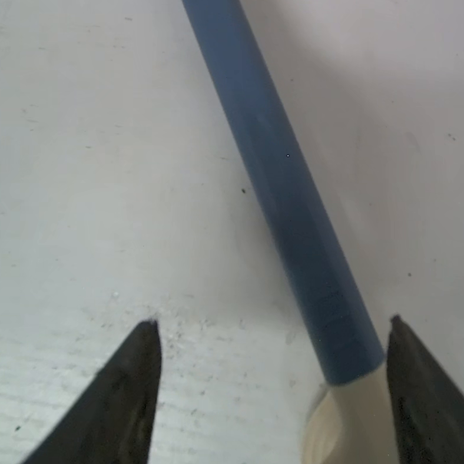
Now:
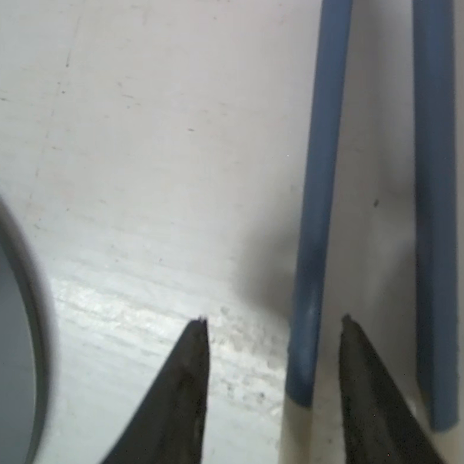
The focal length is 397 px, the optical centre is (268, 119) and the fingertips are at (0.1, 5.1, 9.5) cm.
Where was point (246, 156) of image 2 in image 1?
[136, 167]
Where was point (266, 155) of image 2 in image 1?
[153, 165]
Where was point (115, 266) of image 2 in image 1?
[11, 272]
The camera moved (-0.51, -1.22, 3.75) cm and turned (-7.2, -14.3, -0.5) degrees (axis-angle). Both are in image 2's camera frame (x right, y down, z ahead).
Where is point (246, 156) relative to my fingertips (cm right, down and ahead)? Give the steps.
Match in image 1: (136, 167)
Lens distortion: small
With the camera's turn undone = (136, 167) rotated by (7.2, 14.3, 0.5) degrees = (240, 115)
Parallax in y = 115 - 156 = -41 px
Pixels from centre = 115 - 119 = -4 px
Depth = (focal length * move down - pixels from centre * move ahead) / parallax = (397 * (-1.22) - (-4) * 3.75) / (-41) = (-484.34 - (-15)) / (-41) = -469.34 / (-41) = 11.4 cm
Right of the camera = (x - centre x) * depth / focal length = (246 - 268) * 11.4 / 397 = -0.6 cm
Down from the camera = (y - centre y) * depth / focal length = (156 - 119) * 11.4 / 397 = 1.1 cm
Offset = (right, down, depth) - fingertips = (-0.6, 1.1, 11.4) - (0.1, 5.1, 9.5) = (-0.7, -4.0, 1.9) cm
Would closing now pinch that exact spot? no
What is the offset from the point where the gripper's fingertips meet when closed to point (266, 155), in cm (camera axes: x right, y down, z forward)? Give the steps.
Match in image 1: (153, 165)
Lens distortion: small
With the camera's turn undone = (153, 165) rotated by (7.2, 14.3, 0.5) degrees = (255, 113)
Parallax in y = 113 - 155 = -42 px
Pixels from centre = 113 - 119 = -6 px
Depth = (focal length * move down - pixels from centre * move ahead) / parallax = (397 * (-1.22) - (-6) * 3.75) / (-42) = (-484.34 - (-22.5)) / (-42) = -461.84 / (-42) = 11.0 cm
Right of the camera = (x - centre x) * depth / focal length = (266 - 268) * 11.0 / 397 = -0.1 cm
Down from the camera = (y - centre y) * depth / focal length = (155 - 119) * 11.0 / 397 = 1.0 cm
Offset = (right, down, depth) - fingertips = (-0.1, 1.0, 11.0) - (0.1, 5.1, 9.5) = (-0.2, -4.1, 1.5) cm
Would closing now pinch that exact spot? no
